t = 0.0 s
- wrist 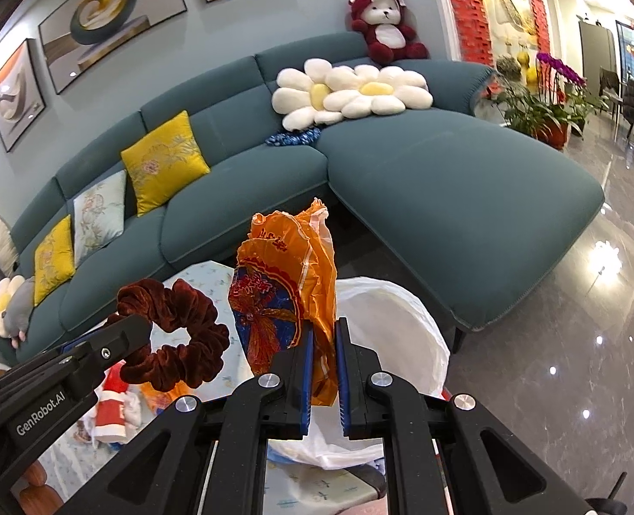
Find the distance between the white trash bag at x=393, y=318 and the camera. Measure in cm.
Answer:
37.1 cm.
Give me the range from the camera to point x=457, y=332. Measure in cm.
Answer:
65.7 cm.
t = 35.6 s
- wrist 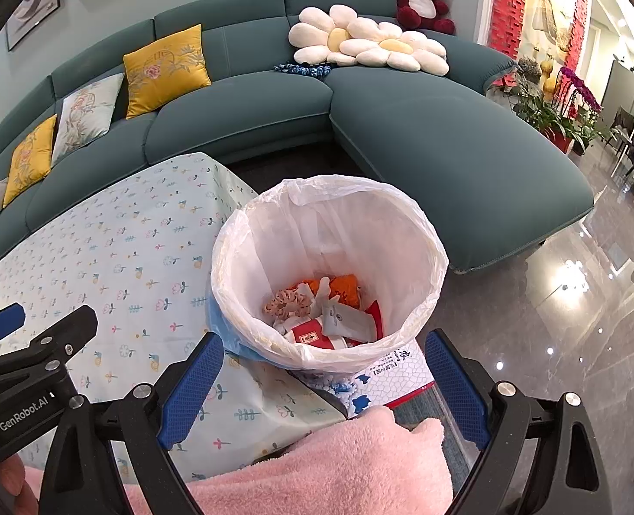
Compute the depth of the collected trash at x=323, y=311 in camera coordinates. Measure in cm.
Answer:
42.7 cm.
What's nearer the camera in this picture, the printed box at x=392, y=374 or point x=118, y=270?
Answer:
Point x=118, y=270.
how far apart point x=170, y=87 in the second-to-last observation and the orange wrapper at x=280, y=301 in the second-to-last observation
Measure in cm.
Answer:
166.2 cm.
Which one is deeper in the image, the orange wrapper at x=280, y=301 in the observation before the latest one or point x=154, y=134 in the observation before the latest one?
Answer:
Point x=154, y=134 in the observation before the latest one.
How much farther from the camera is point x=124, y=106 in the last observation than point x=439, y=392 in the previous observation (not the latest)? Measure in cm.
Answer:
66.6 cm.
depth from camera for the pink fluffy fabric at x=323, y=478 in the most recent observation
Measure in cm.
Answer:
13.5 cm.
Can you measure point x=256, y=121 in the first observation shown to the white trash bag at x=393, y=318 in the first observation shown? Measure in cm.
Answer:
127.2 cm.
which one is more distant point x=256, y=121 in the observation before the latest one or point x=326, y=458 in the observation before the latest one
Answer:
Point x=256, y=121 in the observation before the latest one.
